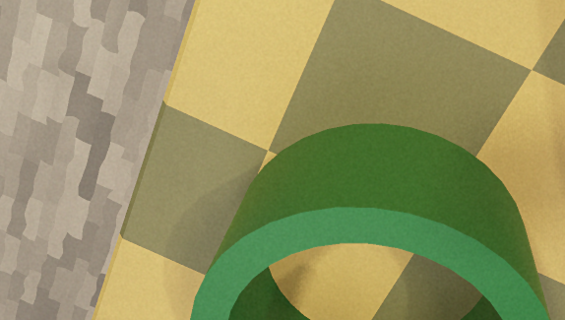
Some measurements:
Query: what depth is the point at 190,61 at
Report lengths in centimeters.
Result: 18.6cm.
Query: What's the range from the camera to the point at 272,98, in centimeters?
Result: 18.6cm.
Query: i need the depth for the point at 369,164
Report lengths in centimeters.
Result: 15.9cm.
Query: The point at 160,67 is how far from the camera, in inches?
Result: 38.4in.
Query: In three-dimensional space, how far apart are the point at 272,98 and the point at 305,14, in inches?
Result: 1.1in.
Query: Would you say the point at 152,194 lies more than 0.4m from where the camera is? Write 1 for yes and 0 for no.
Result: 0
